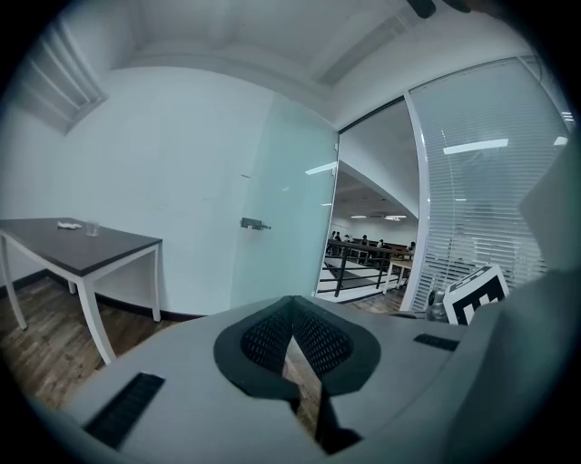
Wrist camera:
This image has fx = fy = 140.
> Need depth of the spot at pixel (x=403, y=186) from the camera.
3.207 meters
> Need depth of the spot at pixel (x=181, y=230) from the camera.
1.013 meters
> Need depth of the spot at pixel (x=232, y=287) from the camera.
1.132 meters
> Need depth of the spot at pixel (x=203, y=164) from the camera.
1.044 meters
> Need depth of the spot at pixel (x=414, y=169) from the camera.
3.438 meters
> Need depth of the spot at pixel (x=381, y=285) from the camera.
3.347 meters
